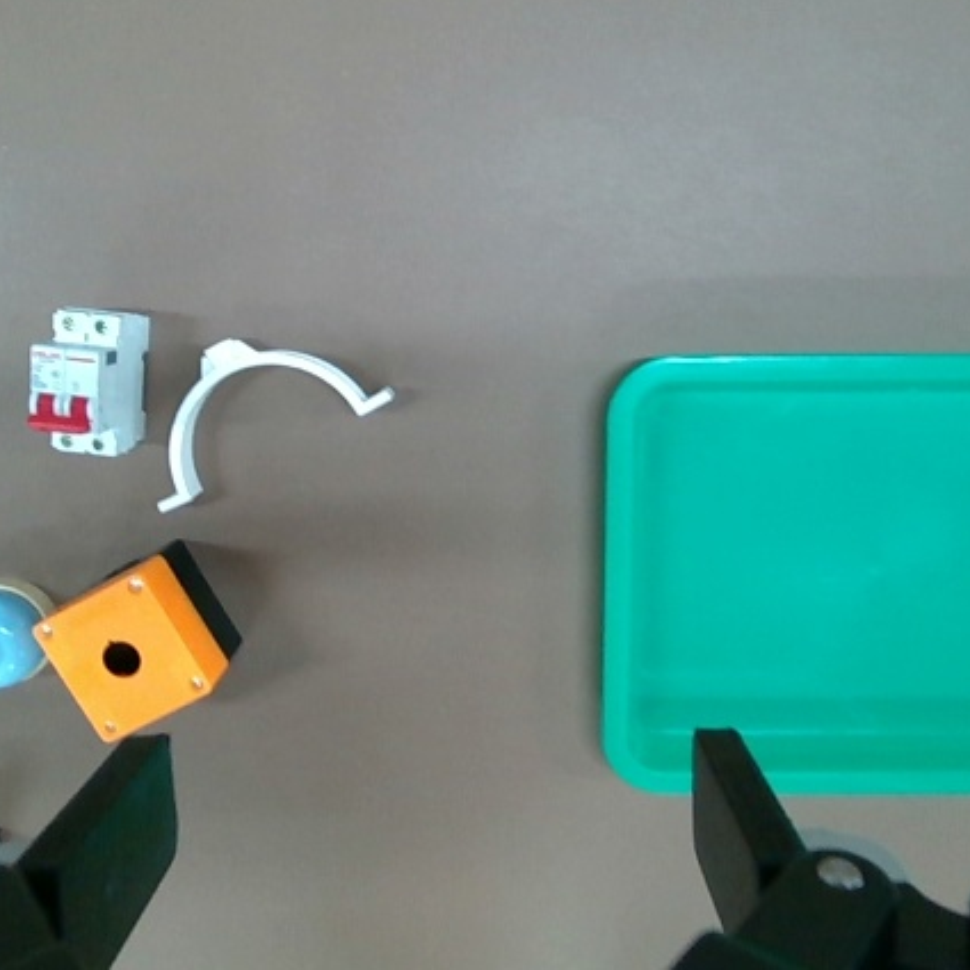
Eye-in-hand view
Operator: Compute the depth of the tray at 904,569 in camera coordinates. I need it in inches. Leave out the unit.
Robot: 20.7
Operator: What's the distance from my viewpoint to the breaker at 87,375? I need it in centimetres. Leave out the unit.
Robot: 45.1
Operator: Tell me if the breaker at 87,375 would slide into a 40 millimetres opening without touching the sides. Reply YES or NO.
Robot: NO
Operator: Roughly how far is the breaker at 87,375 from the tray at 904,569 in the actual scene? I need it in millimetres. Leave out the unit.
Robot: 473
